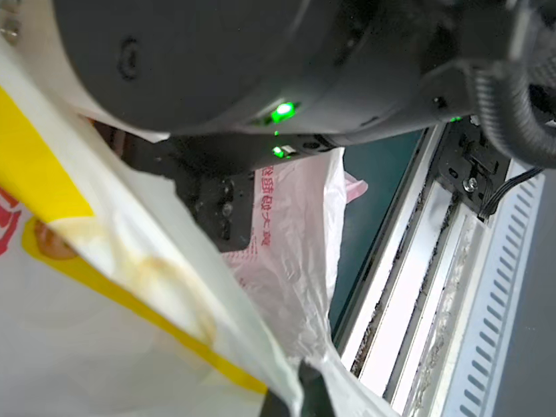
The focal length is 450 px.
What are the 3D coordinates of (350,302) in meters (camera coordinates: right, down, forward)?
(0.054, 0.062, 0.340)

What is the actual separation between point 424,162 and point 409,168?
0.049 ft

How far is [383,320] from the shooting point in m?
0.344

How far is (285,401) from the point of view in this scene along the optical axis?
8.7cm

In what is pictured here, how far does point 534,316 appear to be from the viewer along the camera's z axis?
0.396m

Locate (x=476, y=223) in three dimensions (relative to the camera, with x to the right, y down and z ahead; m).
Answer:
(0.176, 0.011, 0.395)

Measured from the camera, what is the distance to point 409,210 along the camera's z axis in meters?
0.373

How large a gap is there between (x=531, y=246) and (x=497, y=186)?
63 millimetres

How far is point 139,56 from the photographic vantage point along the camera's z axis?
0.073 metres

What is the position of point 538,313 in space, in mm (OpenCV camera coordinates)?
(229, 84, 398)

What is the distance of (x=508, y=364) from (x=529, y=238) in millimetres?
110

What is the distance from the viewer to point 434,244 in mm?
375

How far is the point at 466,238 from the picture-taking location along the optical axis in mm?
387

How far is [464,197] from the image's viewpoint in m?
0.390

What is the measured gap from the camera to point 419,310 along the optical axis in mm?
357
